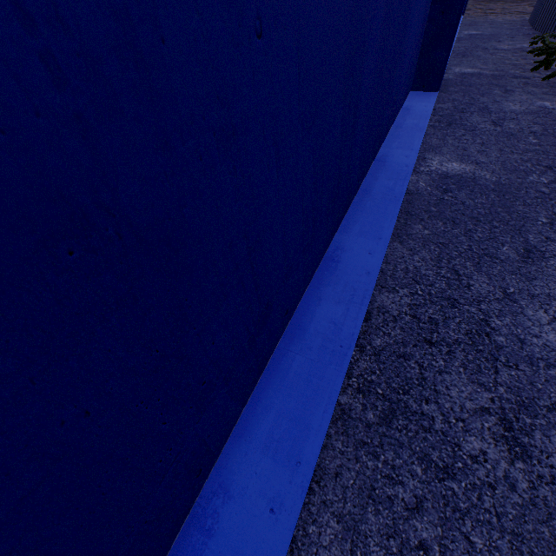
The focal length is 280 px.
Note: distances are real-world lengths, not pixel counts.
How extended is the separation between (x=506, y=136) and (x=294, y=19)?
447cm

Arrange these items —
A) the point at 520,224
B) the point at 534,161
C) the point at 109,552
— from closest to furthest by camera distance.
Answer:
the point at 109,552
the point at 520,224
the point at 534,161

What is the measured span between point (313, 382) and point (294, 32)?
1775 mm

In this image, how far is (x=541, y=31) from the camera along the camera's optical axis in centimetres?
809

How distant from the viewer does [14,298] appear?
48 centimetres

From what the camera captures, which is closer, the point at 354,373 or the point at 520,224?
the point at 354,373

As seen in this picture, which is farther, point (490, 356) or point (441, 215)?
point (441, 215)

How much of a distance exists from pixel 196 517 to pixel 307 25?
2.29 metres

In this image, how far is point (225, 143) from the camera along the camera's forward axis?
2.84 ft

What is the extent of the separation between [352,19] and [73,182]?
71.8 inches

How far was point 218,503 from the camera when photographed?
1.42 meters

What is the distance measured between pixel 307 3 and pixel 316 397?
192 cm

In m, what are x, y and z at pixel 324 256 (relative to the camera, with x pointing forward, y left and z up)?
(2.56, -0.43, 0.20)

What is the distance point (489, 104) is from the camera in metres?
4.80

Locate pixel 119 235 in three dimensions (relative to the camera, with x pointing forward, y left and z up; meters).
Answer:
(0.62, 0.36, 0.09)

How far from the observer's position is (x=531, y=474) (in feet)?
4.70

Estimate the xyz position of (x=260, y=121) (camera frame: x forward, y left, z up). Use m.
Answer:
(1.00, 0.06, 0.57)

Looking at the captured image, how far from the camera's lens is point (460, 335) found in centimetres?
198

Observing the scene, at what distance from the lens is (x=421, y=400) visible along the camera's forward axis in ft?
5.61

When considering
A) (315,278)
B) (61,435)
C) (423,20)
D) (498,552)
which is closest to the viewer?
(61,435)

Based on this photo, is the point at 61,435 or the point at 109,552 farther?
the point at 109,552

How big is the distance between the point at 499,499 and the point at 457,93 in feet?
21.3

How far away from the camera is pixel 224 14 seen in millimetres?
720
